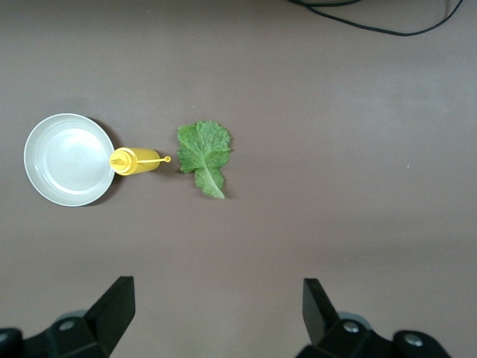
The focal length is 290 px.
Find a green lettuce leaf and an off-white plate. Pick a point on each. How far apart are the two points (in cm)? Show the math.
Green lettuce leaf: at (204, 151), depth ≈ 60.9 cm
Off-white plate: at (68, 149), depth ≈ 62.6 cm
Difference across the image ≈ 29.9 cm
Depth difference = 62.6 − 60.9 = 1.7 cm
Distance = √(difference across the image² + depth difference²) = √(29.9² + 1.7²) = 29.9 cm
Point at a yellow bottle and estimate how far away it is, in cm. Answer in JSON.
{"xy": [127, 160], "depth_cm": 47.8}
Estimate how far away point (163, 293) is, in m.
0.663
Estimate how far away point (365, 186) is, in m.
0.628
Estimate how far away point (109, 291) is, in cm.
13.0
